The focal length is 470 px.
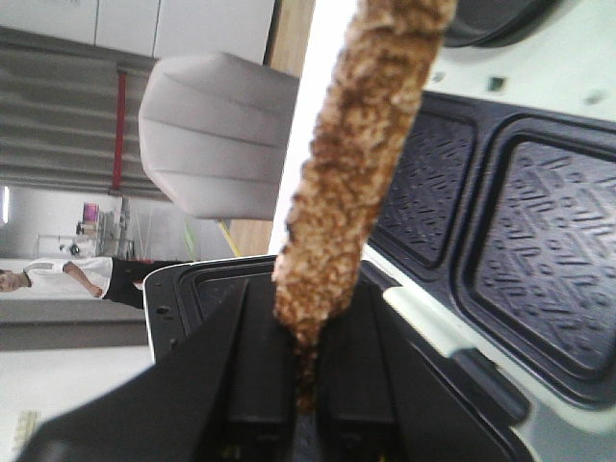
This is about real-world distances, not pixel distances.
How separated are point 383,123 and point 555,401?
0.759 ft

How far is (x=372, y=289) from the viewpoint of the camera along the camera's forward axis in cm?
10.9

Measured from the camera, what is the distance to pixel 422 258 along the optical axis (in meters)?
0.351

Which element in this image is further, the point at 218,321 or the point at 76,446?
the point at 218,321

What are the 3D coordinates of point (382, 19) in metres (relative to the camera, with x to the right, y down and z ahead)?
(0.011, -0.030, 0.074)

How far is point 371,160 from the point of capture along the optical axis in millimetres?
82

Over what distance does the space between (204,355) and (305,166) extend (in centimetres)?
3.7

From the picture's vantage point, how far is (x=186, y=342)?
8.4 cm

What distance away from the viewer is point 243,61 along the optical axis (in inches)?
50.67

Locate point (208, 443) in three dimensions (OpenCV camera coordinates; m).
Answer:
(-0.014, 0.032, 0.066)

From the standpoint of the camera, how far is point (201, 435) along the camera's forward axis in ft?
0.206

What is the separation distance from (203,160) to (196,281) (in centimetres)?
111.5

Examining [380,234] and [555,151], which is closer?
[555,151]

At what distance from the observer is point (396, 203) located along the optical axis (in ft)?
1.267

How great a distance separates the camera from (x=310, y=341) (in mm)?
96

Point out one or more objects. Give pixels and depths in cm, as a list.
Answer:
- slice (361, 164): 8.2 cm

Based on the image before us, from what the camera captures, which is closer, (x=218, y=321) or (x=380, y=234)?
(x=218, y=321)
